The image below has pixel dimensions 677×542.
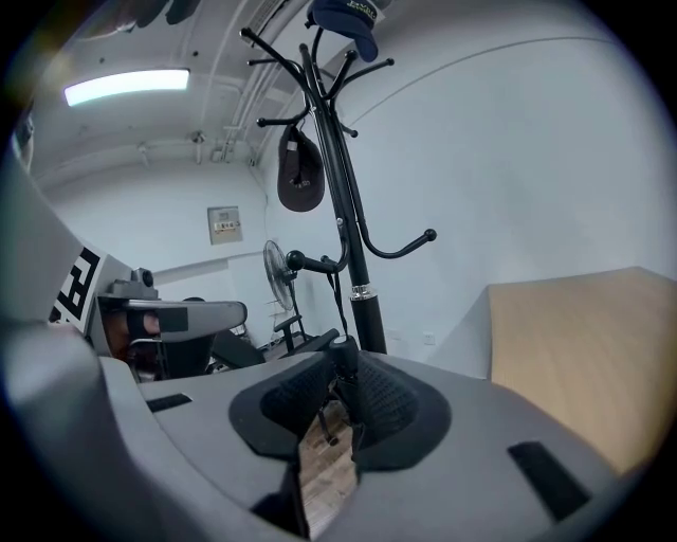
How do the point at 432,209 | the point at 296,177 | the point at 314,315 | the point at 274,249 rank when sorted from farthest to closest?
the point at 314,315, the point at 274,249, the point at 432,209, the point at 296,177

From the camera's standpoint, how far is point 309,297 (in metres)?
2.371

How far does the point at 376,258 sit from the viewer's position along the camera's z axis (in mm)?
1319

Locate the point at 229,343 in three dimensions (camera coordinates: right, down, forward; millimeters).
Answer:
(-688, 441, 821)

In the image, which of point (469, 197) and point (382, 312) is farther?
point (382, 312)

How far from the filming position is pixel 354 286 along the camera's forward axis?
0.278 meters

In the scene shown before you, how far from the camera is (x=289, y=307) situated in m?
2.138

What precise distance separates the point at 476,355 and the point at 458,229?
86.8 cm

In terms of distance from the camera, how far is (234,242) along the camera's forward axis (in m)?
2.542

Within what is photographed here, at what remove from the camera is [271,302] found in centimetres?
292.9

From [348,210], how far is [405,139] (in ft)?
3.835

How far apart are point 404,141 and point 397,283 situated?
107.9 centimetres

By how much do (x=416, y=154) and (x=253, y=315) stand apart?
3.201 metres

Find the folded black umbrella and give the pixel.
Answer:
[345, 359]

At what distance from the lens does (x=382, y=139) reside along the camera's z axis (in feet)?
3.412

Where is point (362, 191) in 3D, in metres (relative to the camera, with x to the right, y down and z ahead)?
(0.188, -0.699, 1.282)

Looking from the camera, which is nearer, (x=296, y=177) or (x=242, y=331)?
(x=296, y=177)

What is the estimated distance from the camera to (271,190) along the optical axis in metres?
2.652
